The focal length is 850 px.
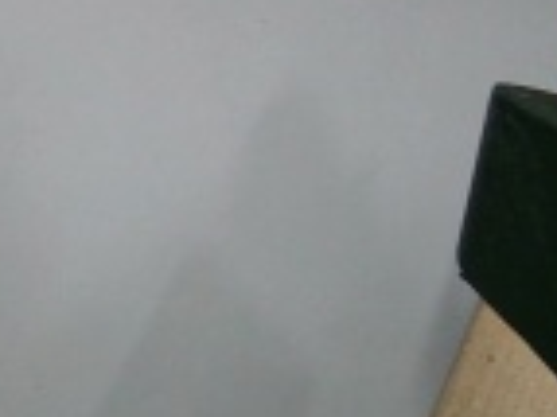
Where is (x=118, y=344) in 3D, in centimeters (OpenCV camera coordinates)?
(-2.2, 1.9, 11.9)

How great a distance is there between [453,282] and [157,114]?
5.1cm

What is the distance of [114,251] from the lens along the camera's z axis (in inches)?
4.91

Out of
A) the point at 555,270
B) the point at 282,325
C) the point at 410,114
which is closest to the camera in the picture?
the point at 555,270

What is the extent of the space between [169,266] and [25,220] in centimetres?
2.3

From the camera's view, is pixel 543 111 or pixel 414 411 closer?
pixel 543 111

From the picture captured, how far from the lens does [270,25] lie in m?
0.148

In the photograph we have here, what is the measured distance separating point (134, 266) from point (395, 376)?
1.56 inches

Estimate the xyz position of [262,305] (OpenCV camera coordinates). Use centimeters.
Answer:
(-0.3, 1.4, 12.8)

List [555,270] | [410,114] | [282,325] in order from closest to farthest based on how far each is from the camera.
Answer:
1. [555,270]
2. [282,325]
3. [410,114]

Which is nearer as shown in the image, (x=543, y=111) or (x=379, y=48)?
(x=543, y=111)

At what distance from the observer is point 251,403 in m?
0.121

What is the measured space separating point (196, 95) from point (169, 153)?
1.2cm

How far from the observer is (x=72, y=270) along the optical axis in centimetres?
12.2

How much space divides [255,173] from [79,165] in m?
0.027

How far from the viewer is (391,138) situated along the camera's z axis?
0.145 meters

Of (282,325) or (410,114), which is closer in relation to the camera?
(282,325)

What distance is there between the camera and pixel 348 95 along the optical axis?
0.480 feet

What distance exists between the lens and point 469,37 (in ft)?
0.517

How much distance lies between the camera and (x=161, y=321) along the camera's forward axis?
12.2cm

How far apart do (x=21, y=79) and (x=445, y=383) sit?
0.256ft

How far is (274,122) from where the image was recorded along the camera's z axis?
0.461 feet

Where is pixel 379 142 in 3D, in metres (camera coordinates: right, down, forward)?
(0.015, -0.011, 0.144)
